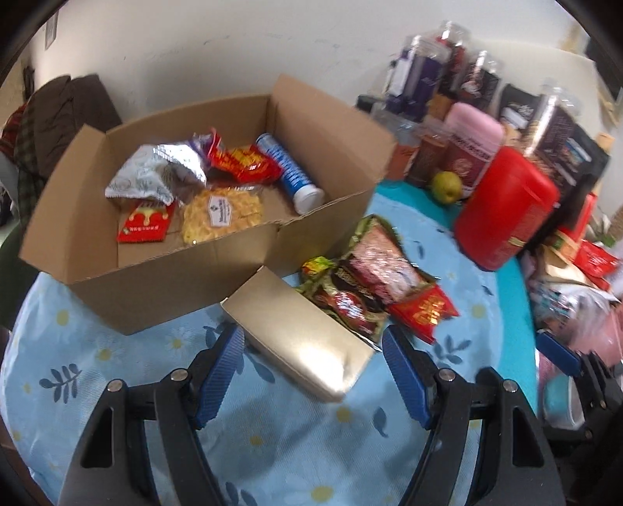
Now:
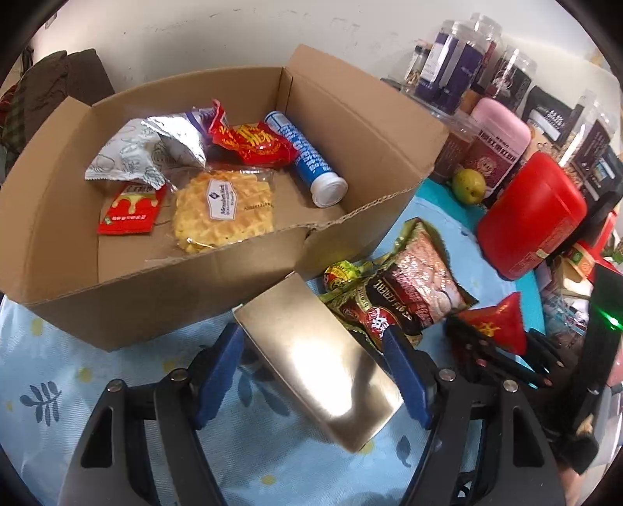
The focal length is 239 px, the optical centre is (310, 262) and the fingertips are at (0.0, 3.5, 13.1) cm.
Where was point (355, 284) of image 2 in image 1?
[323, 274]
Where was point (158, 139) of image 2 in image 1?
[166, 163]
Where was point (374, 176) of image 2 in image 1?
[343, 184]
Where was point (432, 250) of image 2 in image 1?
[386, 239]
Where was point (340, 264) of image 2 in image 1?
[316, 259]
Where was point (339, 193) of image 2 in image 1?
[318, 202]
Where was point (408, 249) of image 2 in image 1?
[363, 241]
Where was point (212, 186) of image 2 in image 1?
[212, 200]
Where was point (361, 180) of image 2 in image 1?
[334, 189]
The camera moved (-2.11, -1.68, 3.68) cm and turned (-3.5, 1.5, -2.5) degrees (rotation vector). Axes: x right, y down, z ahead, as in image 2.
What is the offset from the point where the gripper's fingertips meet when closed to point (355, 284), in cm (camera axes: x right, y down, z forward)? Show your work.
In image 1: (323, 274)
Lens distortion: small
Without the rotation = (323, 274) rotated by (3.5, -1.5, 2.5) degrees = (317, 260)
Parallax in x = 317 - 355 = -38 px
Pixels from centre = 317 - 310 = 7 px
Depth = (focal length · move right - pixels from centre · move ahead) / parallax = (239 · (-2.11) - 7 · 3.68) / (-38) = (-504.29 - 25.76) / (-38) = -530.05 / (-38) = 13.9 cm
Right of the camera = (x - centre x) · depth / focal length = (355 - 310) · 13.9 / 239 = 2.6 cm
Down from the camera = (y - centre y) · depth / focal length = (284 - 262) · 13.9 / 239 = 1.3 cm
From the fingertips = (right, down, depth) - fingertips = (2.6, 1.3, 13.9) - (0.0, 3.5, 13.1) = (2.6, -2.2, 0.8) cm
Between the fingers? no
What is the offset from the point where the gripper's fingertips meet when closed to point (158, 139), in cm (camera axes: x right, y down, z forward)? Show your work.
In image 1: (166, 163)
Lens distortion: too large to triangulate
Estimated depth ≈ 15.8 cm
Right of the camera ≈ -13.4 cm
Down from the camera ≈ -10.9 cm
From the fingertips = (right, down, depth) - fingertips = (-13.4, -10.9, 15.8) - (0.0, 3.5, 13.1) = (-13.4, -14.4, 2.7) cm
Between the fingers? no
